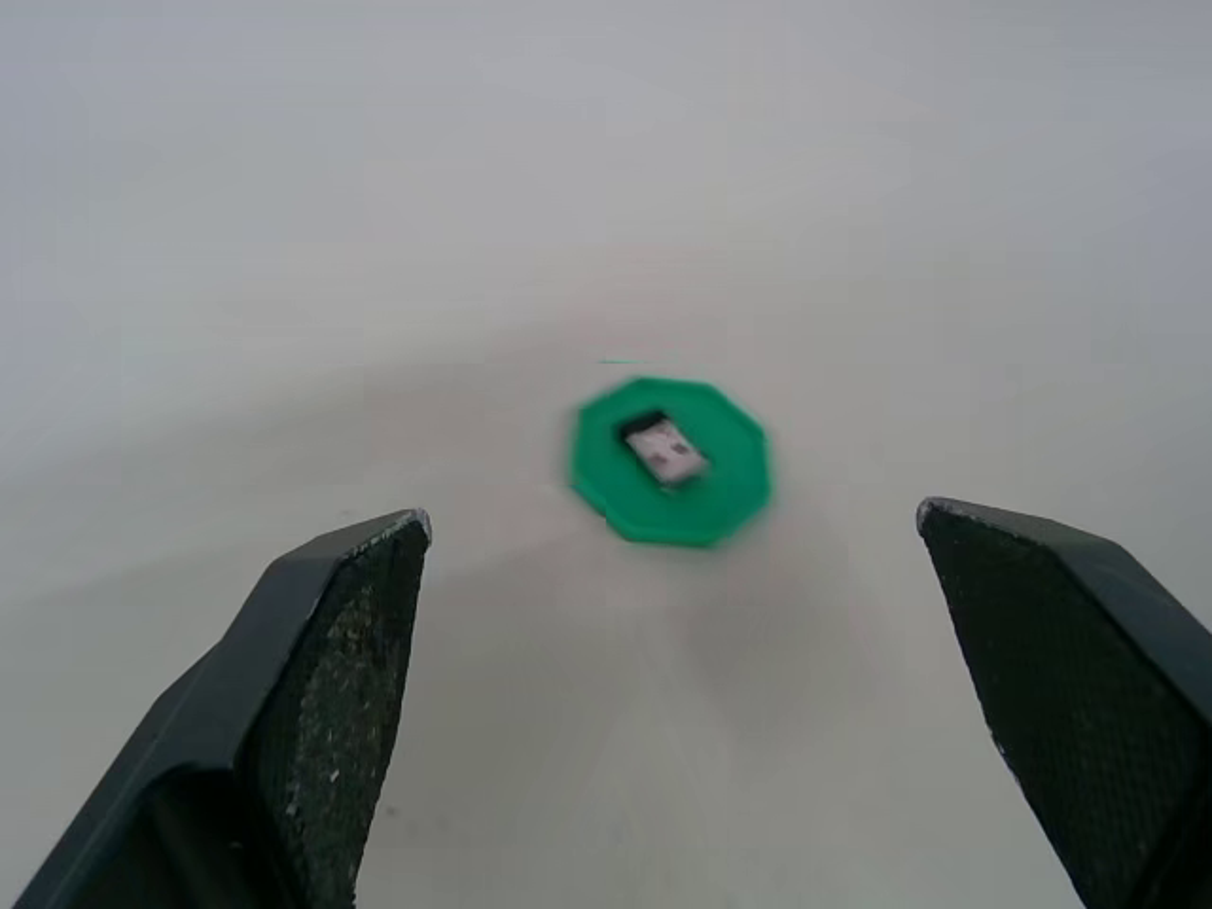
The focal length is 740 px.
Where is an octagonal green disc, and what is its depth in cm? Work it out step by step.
Location: (705, 510)
Endpoints: (572, 452), (770, 470)
Apparent size = sqrt((770 - 572)^2 + (470 - 452)^2) = 199 px
Real size: about 4.7 cm
Depth = focal length * real size / apparent size = 740 * 4.7 / 199 = 17.5 cm
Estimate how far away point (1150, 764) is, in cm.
6.1
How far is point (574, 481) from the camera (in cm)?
17.0
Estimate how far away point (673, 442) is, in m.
0.174
